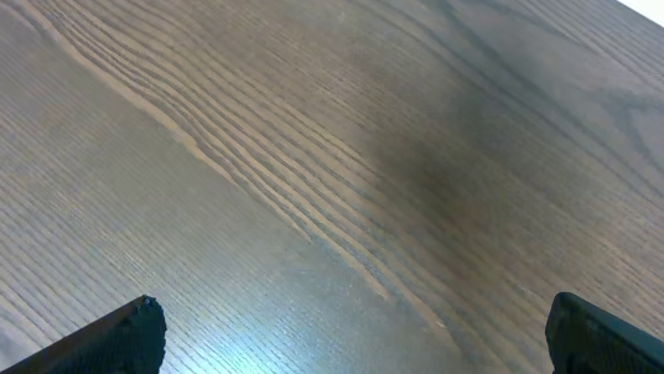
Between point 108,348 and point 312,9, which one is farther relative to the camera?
point 312,9

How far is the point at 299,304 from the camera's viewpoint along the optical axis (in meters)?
0.305

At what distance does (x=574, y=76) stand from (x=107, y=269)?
42.0 centimetres

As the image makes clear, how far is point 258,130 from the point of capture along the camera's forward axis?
1.108ft

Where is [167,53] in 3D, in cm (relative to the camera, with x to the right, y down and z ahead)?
(-14.5, -11.8, 35.6)

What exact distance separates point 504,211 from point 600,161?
3.76 inches

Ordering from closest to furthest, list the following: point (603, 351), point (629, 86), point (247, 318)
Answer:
1. point (603, 351)
2. point (247, 318)
3. point (629, 86)

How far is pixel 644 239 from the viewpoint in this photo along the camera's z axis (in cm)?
31.0

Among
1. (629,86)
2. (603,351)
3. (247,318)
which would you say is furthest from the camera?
(629,86)

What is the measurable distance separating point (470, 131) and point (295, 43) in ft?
0.562

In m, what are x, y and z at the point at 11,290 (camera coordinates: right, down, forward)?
(-0.241, 0.078, 0.311)

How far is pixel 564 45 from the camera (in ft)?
1.154

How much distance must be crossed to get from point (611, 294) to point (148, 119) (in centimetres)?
39.7

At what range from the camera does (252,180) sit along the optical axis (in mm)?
328

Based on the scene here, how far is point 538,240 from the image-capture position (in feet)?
1.024

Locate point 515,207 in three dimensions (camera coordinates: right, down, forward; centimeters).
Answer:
(14.8, 1.6, 31.8)

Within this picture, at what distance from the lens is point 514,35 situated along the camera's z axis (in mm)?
355

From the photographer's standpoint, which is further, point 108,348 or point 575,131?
point 575,131

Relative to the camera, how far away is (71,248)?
0.318 m

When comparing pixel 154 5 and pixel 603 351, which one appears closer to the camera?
pixel 603 351

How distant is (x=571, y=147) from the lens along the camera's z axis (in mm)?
329

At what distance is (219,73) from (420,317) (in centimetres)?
26.1

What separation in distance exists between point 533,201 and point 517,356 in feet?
0.391
